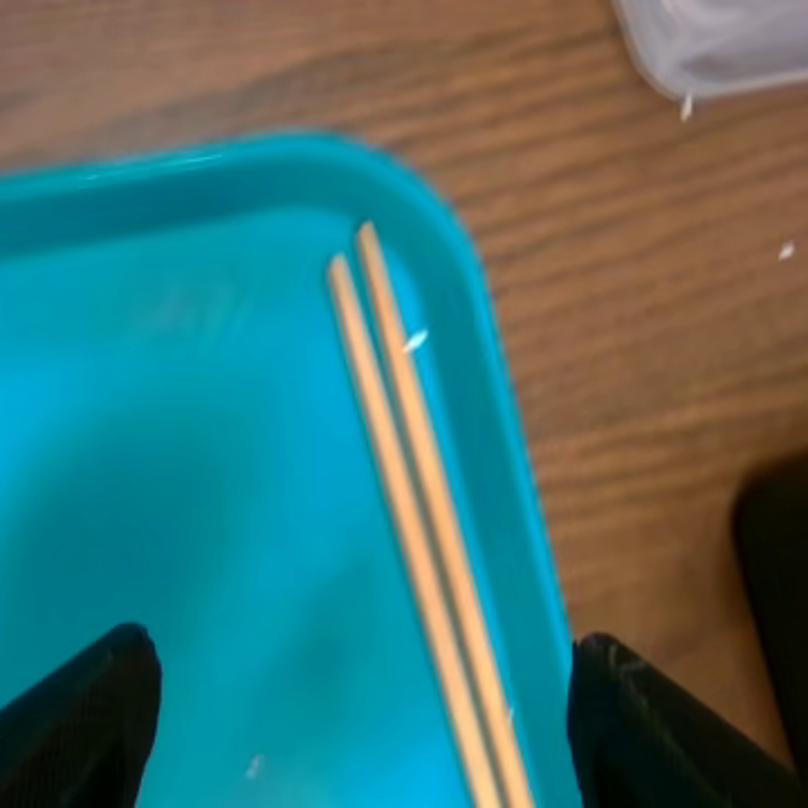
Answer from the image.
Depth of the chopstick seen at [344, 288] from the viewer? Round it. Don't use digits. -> nineteen centimetres
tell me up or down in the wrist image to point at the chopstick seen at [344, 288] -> up
